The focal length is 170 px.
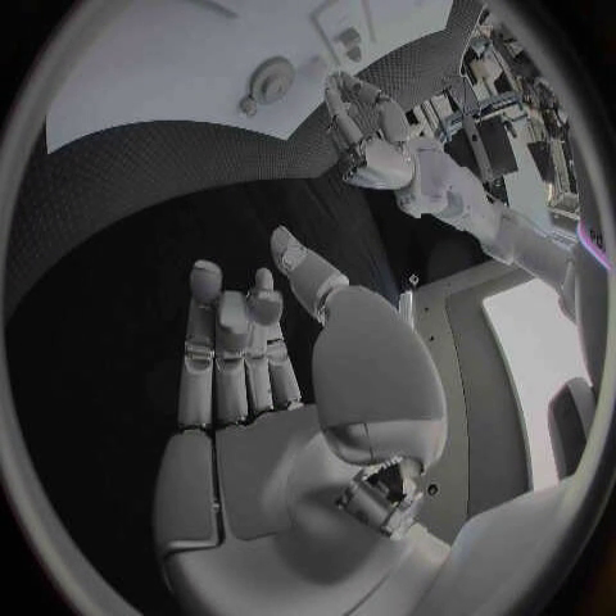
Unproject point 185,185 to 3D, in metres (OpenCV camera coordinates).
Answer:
(-0.203, -0.168, 0.226)

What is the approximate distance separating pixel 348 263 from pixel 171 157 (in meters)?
1.54

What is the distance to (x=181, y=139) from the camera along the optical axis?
0.15 meters

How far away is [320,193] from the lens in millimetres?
1409

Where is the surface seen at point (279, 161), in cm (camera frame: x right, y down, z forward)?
(-6.3, -30.0, 37.8)

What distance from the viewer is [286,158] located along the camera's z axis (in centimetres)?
38.7

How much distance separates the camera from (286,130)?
10.60 inches

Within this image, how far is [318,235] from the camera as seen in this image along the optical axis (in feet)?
4.20

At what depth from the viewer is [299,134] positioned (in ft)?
1.02

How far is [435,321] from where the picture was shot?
2.18 m

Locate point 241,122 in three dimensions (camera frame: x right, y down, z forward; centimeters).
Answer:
(-9.1, -21.9, 18.8)

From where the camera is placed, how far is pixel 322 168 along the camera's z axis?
63.5 cm

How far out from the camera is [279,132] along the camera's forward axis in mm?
264

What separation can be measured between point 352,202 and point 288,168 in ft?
5.79
